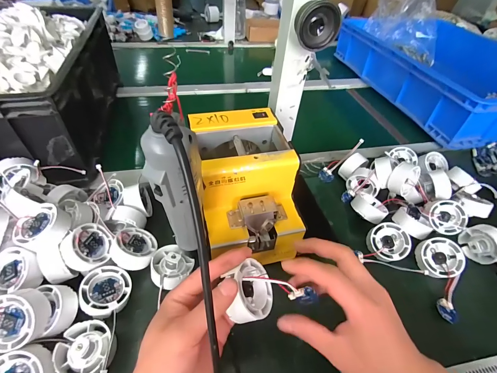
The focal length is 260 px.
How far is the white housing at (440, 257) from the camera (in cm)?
37.8
